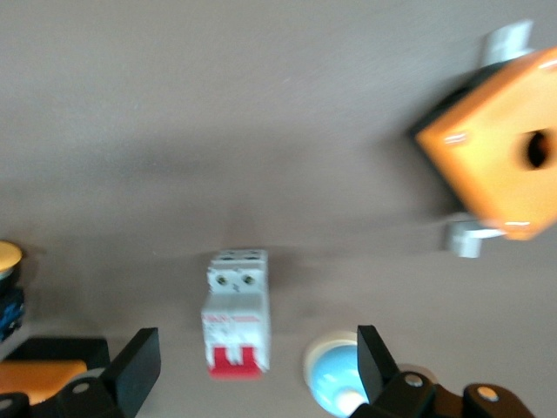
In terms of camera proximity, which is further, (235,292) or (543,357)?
(543,357)

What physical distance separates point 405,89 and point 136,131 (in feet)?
0.65

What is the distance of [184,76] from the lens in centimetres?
23.8

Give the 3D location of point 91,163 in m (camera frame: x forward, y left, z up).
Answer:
(0.259, 0.146, 0.036)

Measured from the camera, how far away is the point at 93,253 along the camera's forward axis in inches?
11.04

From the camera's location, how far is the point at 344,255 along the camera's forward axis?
271mm

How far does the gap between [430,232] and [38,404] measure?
0.829ft

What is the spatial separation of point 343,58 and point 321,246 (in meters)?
0.14

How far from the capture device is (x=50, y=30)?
9.18 inches

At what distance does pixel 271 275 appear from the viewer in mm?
279

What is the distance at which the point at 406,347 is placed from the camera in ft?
0.96

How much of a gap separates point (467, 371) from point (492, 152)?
212mm

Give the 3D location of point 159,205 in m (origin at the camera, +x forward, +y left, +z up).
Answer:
(0.266, 0.096, 0.003)

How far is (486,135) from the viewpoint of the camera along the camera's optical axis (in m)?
0.19

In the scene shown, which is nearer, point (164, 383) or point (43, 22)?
point (43, 22)

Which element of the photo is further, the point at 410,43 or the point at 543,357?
the point at 543,357

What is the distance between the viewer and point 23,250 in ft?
0.93
